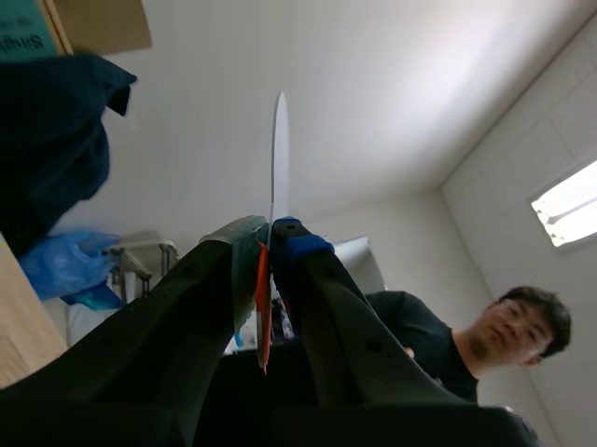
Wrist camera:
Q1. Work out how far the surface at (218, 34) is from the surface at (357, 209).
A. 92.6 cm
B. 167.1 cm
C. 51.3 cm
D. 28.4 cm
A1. B. 167.1 cm

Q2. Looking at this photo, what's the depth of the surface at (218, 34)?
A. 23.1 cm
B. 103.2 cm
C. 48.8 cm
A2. B. 103.2 cm

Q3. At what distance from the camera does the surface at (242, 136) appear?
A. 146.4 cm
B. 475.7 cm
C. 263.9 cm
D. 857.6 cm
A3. A. 146.4 cm

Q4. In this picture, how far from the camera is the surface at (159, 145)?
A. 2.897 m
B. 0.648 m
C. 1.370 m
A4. C. 1.370 m

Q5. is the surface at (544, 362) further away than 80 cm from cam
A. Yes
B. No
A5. A. Yes

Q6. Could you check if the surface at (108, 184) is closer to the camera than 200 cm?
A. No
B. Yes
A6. B. Yes

